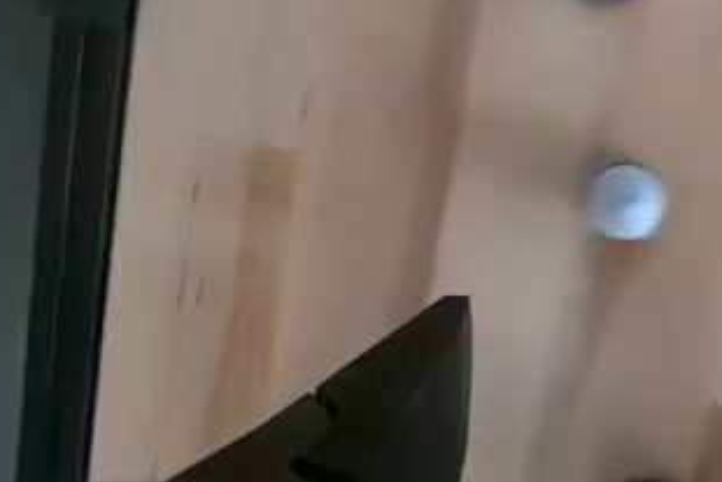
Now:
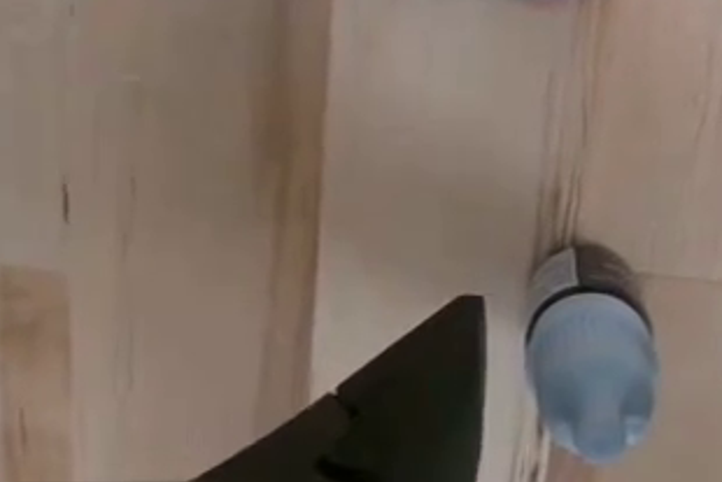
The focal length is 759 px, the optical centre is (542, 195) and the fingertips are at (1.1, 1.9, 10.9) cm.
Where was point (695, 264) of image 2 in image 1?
[688, 169]
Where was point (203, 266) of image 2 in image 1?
[382, 155]
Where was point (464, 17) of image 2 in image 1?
[556, 14]
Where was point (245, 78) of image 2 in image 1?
[423, 39]
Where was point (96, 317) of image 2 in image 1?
[311, 182]
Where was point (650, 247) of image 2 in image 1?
[659, 156]
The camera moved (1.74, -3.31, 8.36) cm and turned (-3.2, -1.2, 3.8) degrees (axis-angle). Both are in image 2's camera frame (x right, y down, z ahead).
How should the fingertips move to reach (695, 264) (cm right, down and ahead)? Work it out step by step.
Same point in image 1: (688, 169)
Lens distortion: small
Without the rotation = (688, 169) rotated by (3.2, 1.2, -3.8) degrees = (702, 116)
Disparity in y = 116 − 264 = -148 px
Pixels from centre = 116 − 195 = -79 px
Depth = (focal length × move down − pixels from centre × move ahead) / disparity = (759 × (-3.31) − (-79) × 8.36) / (-148) = (-2512.29 − (-660.44)) / (-148) = -1851.85 / (-148) = 12.5 cm
Right of the camera = (x − centre x) × depth / focal length = (695 − 542) × 12.5 / 759 = 2.5 cm
Down from the camera = (y − centre y) × depth / focal length = (264 − 195) × 12.5 / 759 = 1.1 cm
Offset = (right, down, depth) − fingertips = (2.5, 1.1, 12.5) − (1.1, 1.9, 10.9) = (1.4, -0.8, 1.6) cm
Between the fingers? no
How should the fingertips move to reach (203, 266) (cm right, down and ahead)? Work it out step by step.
Same point in image 1: (382, 155)
Lens distortion: small
Without the rotation = (382, 155) rotated by (3.2, 1.2, -3.8) degrees = (394, 123)
Disparity in x = 394 − 203 = 191 px
Pixels from centre = 394 − 542 = -148 px
Depth = (focal length × move right − pixels from centre × move ahead) / disparity = (759 × 1.74 − (-148) × 8.36) / 191 = (1320.66 − (-1237.28)) / 191 = 2557.94 / 191 = 13.4 cm
Right of the camera = (x − centre x) × depth / focal length = (203 − 542) × 13.4 / 759 = -6.0 cm
Down from the camera = (y − centre y) × depth / focal length = (266 − 195) × 13.4 / 759 = 1.3 cm
Offset = (right, down, depth) − fingertips = (-6.0, 1.3, 13.4) − (1.1, 1.9, 10.9) = (-7.1, -0.6, 2.5) cm
Between the fingers? no
